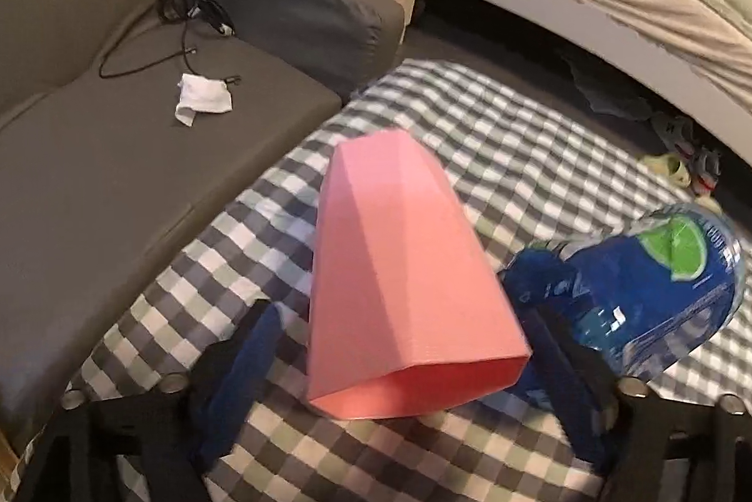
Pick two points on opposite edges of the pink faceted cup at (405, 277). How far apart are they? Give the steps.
Actual size ≈ 5.5 cm
Endpoints: (312, 271), (499, 283)
Apparent size = √((499 − 312)² + (283 − 271)²) = 187 px
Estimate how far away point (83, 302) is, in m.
0.304
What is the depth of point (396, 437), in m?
0.122
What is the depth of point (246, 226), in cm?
16.5
